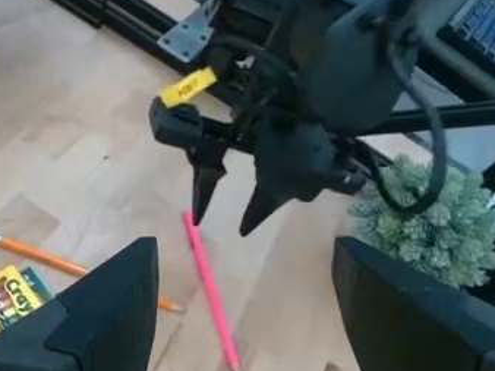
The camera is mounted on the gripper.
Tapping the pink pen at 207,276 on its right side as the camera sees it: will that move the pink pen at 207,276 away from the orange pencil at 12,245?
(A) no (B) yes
A
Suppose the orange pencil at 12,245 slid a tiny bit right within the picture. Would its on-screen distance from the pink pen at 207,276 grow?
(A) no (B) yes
A
